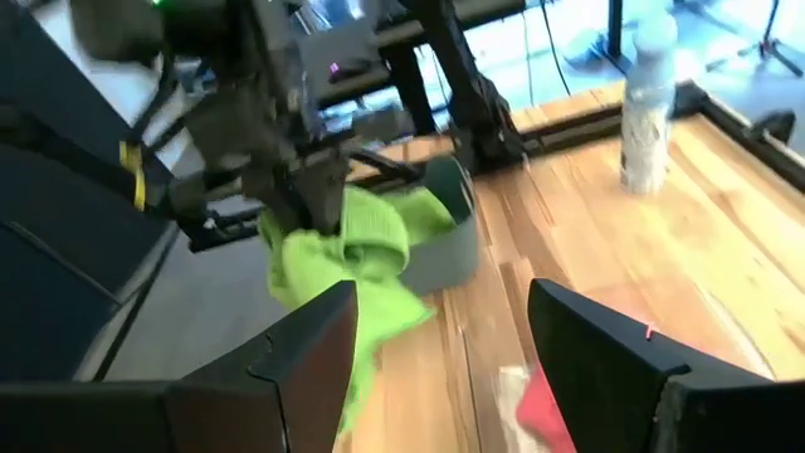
How far do the fingertips need to slide left or right to match up with the green towel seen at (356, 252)? Reply in plain English. Answer: 5.4 centimetres to the left, roughly.
